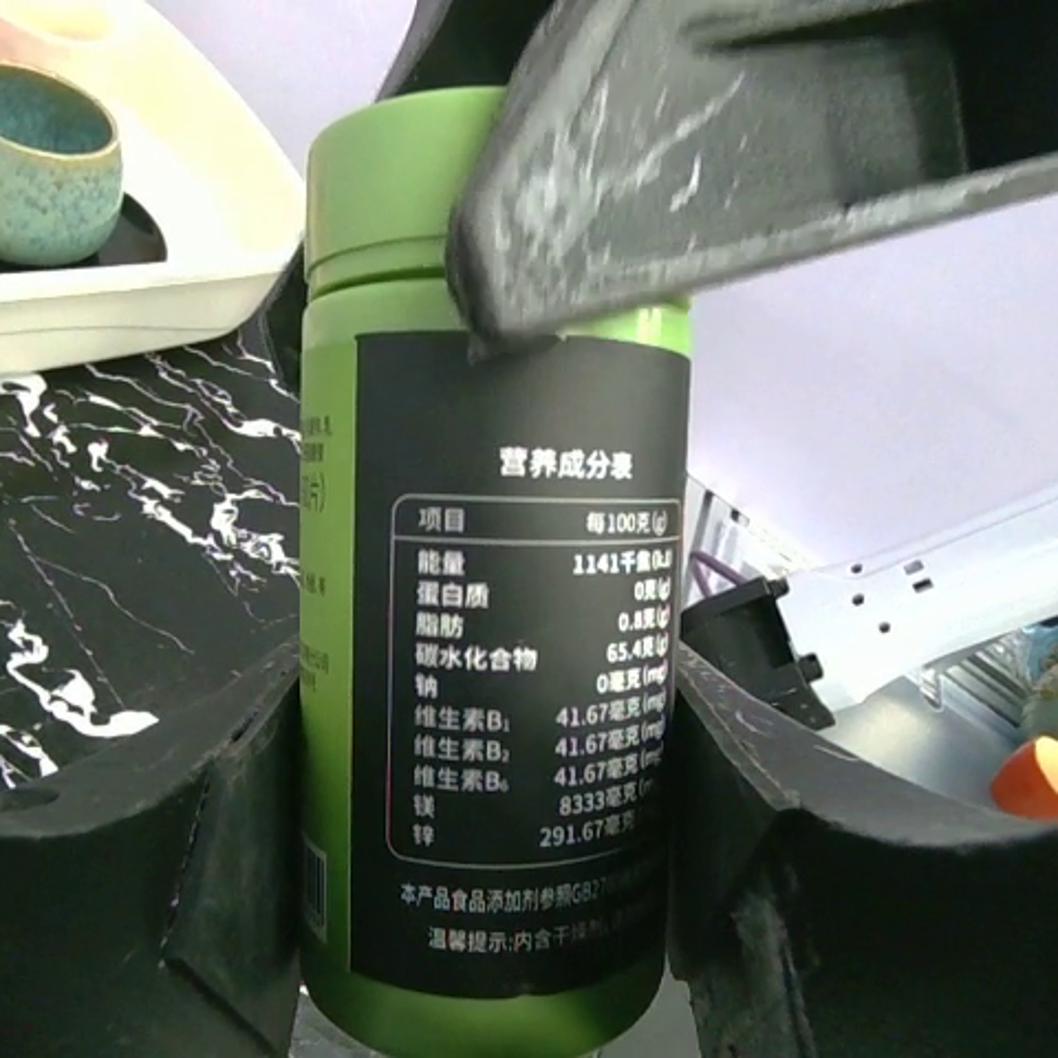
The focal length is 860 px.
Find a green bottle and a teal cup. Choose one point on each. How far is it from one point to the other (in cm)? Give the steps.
Green bottle: at (490, 501), depth: about 8.7 cm
Teal cup: at (16, 186), depth: about 47.2 cm
Difference in the image plane: about 32.7 cm
Depth difference = 47.2 - 8.7 = 38.5 cm
Distance = sqrt(difference in the image plane^2 + depth difference^2) = sqrt(32.7^2 + 38.5^2) = 50.5 cm
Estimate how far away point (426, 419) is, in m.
0.087
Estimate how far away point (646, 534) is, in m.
0.095
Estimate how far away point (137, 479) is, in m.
0.485
